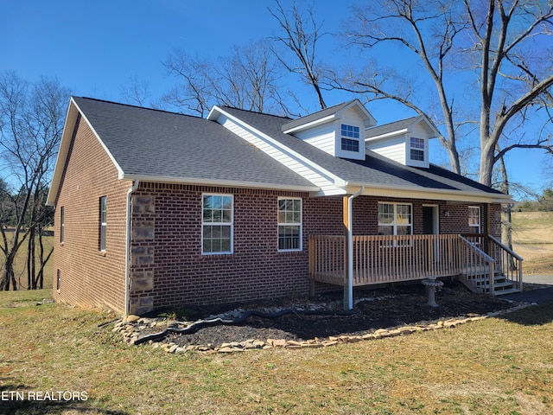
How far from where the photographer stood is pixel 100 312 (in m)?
9.20

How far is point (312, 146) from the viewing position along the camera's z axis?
1302cm

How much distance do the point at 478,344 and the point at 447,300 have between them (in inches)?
157

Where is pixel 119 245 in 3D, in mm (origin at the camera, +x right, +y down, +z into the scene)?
(-3530, 865, 8688)

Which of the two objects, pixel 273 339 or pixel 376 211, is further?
pixel 376 211

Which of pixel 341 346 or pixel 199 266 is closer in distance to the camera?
pixel 341 346

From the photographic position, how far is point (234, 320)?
25.7 ft

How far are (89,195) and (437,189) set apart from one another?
33.7 feet

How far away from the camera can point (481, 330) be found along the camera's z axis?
811cm

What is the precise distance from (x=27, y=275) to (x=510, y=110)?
33.3 m

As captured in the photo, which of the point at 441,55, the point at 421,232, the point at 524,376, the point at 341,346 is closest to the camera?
the point at 524,376

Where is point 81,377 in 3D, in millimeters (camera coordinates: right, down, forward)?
(-2694, 2347, 5336)

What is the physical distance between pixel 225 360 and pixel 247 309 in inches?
118

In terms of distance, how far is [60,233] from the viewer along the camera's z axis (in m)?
15.4

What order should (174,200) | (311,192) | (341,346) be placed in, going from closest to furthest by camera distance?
(341,346)
(174,200)
(311,192)

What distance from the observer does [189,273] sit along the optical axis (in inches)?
345

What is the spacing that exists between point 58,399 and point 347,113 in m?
10.9

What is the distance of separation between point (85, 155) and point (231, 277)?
660 cm

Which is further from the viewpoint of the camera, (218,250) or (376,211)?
(376,211)

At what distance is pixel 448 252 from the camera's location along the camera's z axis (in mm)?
11602

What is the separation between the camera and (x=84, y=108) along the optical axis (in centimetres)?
1197

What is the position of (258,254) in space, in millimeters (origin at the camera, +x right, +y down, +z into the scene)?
(-450, 1197, 9812)

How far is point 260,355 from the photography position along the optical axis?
6207 mm
